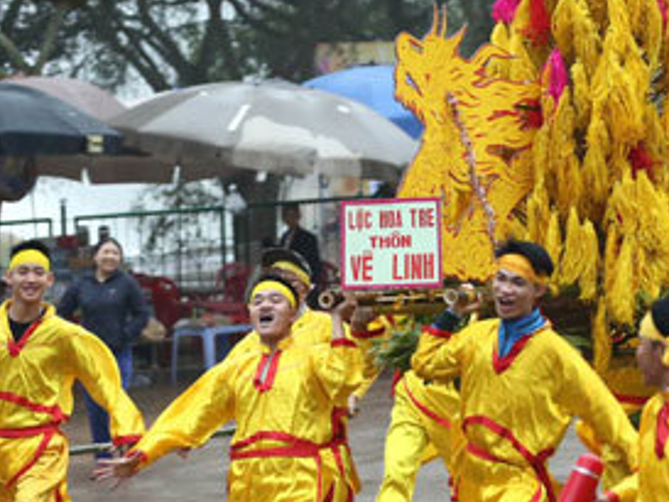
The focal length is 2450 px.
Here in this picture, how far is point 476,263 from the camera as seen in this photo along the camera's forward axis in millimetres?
10824

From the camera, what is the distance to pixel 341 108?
68.0 feet

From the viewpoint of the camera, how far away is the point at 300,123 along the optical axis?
20376mm

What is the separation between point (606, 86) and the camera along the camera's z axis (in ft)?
34.4

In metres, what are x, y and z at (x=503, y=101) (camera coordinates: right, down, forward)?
(0.74, -0.66, 10.80)

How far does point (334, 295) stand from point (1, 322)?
175 cm

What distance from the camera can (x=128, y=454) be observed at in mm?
9955

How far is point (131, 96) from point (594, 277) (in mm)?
21843

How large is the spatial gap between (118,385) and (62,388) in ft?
0.89

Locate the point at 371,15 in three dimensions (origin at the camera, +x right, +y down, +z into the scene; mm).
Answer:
(465, -2953, 30906)

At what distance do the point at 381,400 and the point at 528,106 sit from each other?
360 inches

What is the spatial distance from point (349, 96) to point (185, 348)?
9.24 feet

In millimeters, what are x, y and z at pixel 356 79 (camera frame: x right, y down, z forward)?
(215, -1654, 23749)

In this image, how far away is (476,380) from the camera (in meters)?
9.60

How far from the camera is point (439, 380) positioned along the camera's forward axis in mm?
10016

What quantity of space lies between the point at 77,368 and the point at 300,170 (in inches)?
365

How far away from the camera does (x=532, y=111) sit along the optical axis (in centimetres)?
1085

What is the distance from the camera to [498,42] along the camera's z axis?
11.0 metres
